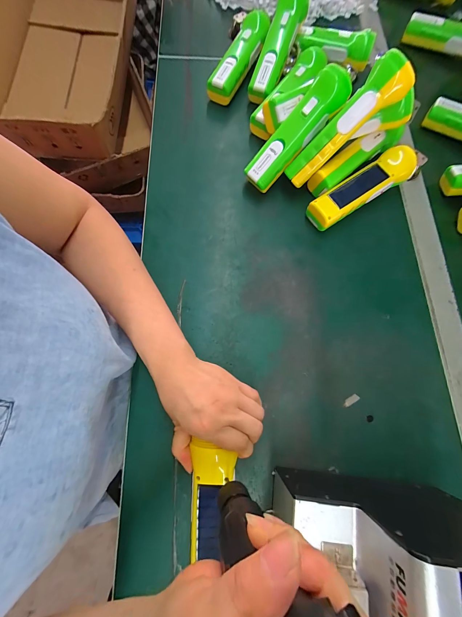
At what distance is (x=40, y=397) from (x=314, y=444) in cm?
27.7

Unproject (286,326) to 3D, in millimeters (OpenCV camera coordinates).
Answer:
(73, 24, 331)

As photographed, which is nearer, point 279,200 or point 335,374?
point 335,374

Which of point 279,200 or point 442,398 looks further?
point 279,200

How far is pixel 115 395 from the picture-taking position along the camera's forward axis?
0.263m

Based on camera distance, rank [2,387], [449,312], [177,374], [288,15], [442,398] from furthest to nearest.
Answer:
[288,15] → [449,312] → [442,398] → [177,374] → [2,387]

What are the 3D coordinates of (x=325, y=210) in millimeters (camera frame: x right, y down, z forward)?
(129, -134, 343)

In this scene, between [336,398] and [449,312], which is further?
[449,312]

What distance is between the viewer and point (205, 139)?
40.9cm

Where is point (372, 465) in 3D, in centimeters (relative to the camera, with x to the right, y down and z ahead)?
(16.3, 18.0, 28.8)

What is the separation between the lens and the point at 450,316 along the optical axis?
1.123 ft

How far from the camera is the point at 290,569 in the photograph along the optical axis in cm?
9.6

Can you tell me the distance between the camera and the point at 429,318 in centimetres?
33.9

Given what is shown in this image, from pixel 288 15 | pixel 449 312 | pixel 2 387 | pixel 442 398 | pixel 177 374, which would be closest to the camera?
pixel 2 387

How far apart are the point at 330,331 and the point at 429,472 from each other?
0.185 m

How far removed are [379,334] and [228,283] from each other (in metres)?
0.211

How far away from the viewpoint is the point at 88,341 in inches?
7.19

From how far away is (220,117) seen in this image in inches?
16.97

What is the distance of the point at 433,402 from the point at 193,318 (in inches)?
12.48

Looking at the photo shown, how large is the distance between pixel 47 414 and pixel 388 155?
49.7 centimetres

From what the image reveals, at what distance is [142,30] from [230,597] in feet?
3.365

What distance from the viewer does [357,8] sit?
501 millimetres

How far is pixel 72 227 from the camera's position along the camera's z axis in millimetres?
261
